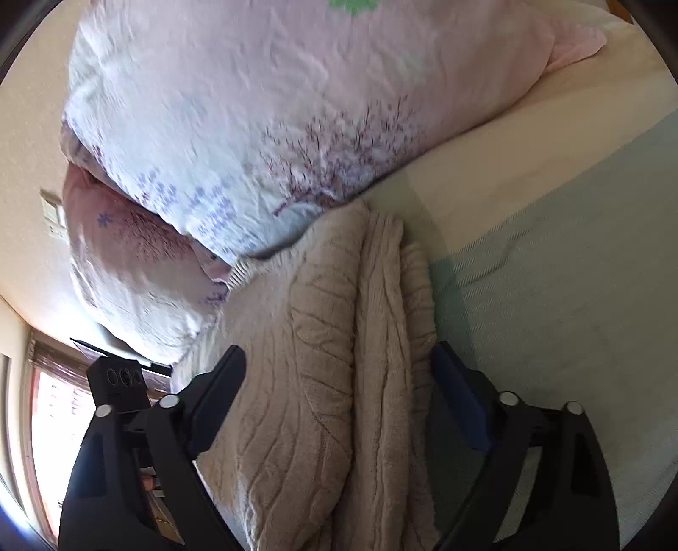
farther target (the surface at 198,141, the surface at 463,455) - the surface at 198,141
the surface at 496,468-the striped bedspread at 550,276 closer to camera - the surface at 496,468
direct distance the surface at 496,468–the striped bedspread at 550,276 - 81mm
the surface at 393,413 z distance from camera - 88mm
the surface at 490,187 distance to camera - 112mm
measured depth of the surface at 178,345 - 442mm
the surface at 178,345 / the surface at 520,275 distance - 553mm
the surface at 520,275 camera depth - 96mm
